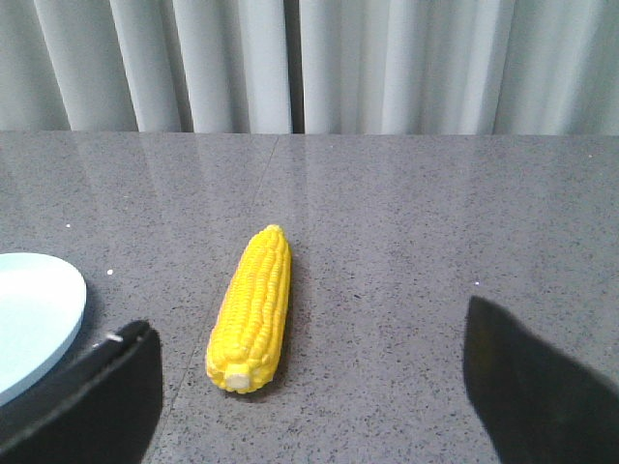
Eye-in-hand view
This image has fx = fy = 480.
Measured along the approach axis, the fingertips are short of the corn seen at (244, 348) by 15.9 centimeters.
The axial distance from the jaws to the plate seen at (42, 287) is 27.5 centimeters.
Seen from the wrist camera, the plate seen at (42, 287) is offset from the fingertips by 23.7 centimeters left.
